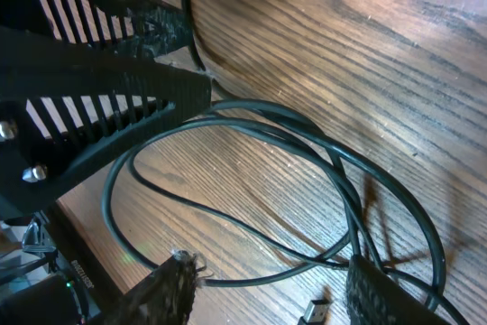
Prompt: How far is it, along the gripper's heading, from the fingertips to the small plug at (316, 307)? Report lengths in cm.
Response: Around 4.9 centimeters forward.

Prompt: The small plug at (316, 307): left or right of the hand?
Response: Right, as far as I can tell.

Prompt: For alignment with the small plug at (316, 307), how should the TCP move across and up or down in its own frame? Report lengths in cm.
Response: Go 2.4 centimeters right and 7.8 centimeters down.

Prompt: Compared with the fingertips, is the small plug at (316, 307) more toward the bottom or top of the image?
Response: The small plug at (316, 307) is closer to the bottom edge than the fingertips.

